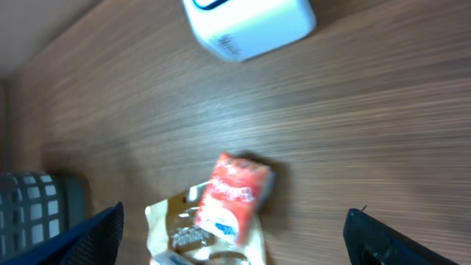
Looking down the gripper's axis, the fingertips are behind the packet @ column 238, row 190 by 9.3 centimeters.
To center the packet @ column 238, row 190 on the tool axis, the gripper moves 0.4 centimeters to the right and 5.9 centimeters down.
